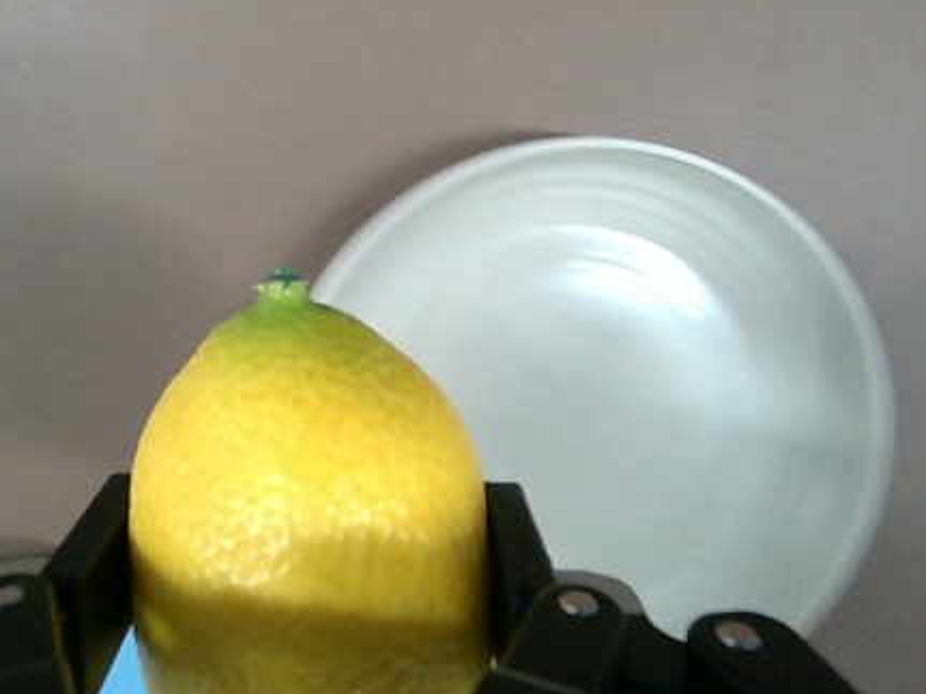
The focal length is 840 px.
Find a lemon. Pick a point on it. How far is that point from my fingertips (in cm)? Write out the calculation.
Where the fingertips would meet: pixel (315, 541), depth ≈ 16.4 cm
Lemon: pixel (310, 490), depth ≈ 12.4 cm
Forward = object depth - fingertip depth = 12.4 - 16.4 = -4.0 cm
Right of the fingertips ≈ 0.2 cm
Down from the fingertips ≈ -2.3 cm
Straight-line distance = sqrt(forward^2 + right^2 + down^2) = sqrt((-4.0)^2 + 0.2^2 + (-2.3)^2) = 4.6 cm
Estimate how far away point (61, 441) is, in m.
0.285
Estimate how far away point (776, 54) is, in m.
0.276
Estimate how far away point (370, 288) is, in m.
0.266
